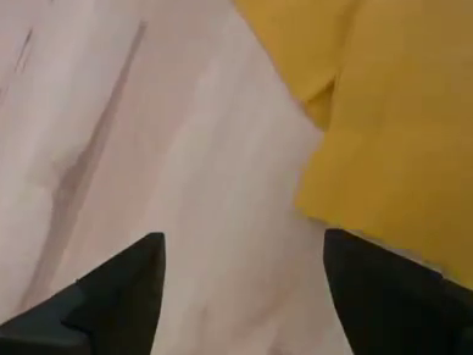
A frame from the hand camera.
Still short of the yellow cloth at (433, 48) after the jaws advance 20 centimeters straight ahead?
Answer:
No.
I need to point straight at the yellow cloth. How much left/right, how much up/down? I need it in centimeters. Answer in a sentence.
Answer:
Before approaching the yellow cloth, the arm must first move 8.5 centimeters to the right and 5.1 centimeters up.
